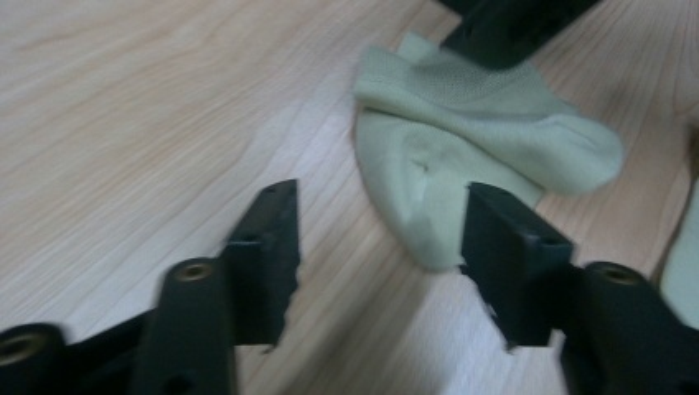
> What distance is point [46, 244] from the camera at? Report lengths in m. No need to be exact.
about 0.11 meters
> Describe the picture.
Black gripper jaws are open over a wood-grain surface with a folded pale green piece of fabric on it, and more pale material shows at the right edge.
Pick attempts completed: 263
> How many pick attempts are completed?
263 pick attempts have been completed.
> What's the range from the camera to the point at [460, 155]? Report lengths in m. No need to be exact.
about 0.13 meters
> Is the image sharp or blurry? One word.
Blurry
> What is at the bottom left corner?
Part of a black gripper
